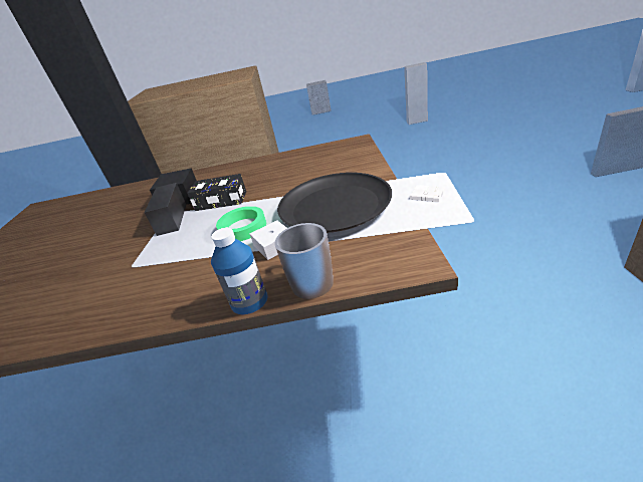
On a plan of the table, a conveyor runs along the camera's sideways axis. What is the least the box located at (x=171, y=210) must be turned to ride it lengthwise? 80 deg
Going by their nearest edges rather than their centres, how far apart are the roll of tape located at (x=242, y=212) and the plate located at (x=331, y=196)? 0.030 metres
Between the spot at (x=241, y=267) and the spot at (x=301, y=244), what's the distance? 0.113 metres
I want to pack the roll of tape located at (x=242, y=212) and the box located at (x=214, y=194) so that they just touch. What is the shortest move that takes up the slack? 0.064 metres
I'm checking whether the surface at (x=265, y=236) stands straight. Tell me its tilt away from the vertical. 86 deg
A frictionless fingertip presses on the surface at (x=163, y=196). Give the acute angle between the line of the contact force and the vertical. 0 deg
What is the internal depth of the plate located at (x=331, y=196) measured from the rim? 0.019 metres
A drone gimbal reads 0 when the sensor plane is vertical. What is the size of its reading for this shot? 34 deg
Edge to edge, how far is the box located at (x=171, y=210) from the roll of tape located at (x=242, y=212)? 0.109 metres
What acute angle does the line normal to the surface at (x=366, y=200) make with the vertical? 0 deg
